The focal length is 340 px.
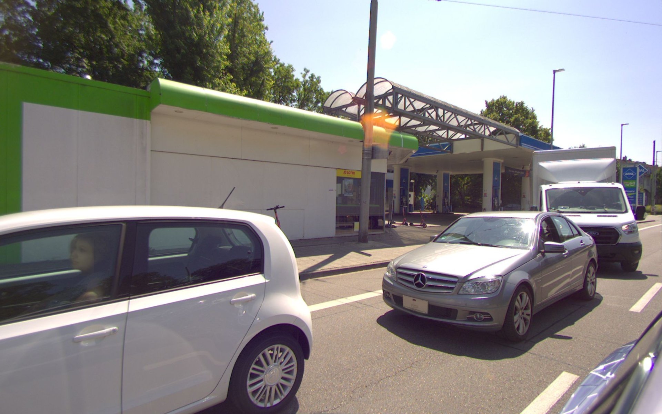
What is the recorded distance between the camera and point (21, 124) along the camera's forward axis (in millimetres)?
6711

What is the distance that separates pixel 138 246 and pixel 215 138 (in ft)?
23.6

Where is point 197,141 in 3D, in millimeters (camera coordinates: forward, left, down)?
(9115, 3449, -1586)

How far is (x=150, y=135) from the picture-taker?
834 cm

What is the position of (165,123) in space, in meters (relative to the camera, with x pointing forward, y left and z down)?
(8.61, 4.05, -1.92)

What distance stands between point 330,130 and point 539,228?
21.7 ft

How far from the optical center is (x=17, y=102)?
667cm

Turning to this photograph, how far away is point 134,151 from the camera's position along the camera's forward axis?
26.3 ft

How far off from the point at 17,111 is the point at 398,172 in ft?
97.0

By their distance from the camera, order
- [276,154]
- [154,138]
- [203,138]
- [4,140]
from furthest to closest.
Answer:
1. [276,154]
2. [203,138]
3. [154,138]
4. [4,140]

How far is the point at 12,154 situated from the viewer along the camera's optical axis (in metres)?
6.65

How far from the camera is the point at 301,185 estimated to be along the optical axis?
11.4m

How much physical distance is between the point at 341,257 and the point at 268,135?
4.26 metres

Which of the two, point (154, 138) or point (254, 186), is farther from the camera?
point (254, 186)

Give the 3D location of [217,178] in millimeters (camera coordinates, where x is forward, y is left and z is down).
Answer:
(9510, 3047, -647)

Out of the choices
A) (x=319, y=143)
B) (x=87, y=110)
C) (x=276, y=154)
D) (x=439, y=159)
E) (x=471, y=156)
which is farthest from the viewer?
(x=439, y=159)

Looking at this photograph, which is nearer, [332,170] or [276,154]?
[276,154]

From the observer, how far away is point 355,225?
42.4 feet

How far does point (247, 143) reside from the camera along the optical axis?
10051mm

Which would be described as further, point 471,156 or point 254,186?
point 471,156

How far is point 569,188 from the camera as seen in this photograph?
9396 millimetres

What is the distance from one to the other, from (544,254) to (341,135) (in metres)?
7.49

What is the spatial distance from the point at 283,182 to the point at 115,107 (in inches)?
192
